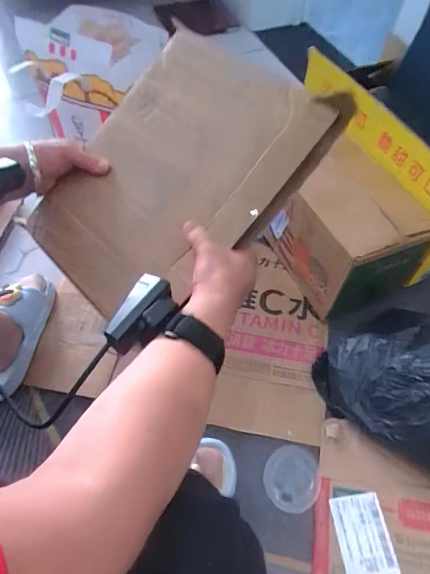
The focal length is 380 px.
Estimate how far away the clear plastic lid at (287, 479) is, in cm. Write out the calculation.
Endpoints: (290, 444), (290, 514)
Physical span ≈ 11.1 cm
Apparent span = 514 − 444 = 70 px
Depth = focal length × physical span / apparent span = 380 × 11.1 / 70 = 60.3 cm
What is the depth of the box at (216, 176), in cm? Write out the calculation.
Endpoints: (283, 76), (96, 310)
Physical span ≈ 34.7 cm
Apparent span = √((283 − 96)² + (310 − 76)²) = 300 px
Depth = focal length × physical span / apparent span = 380 × 34.7 / 300 = 44.0 cm
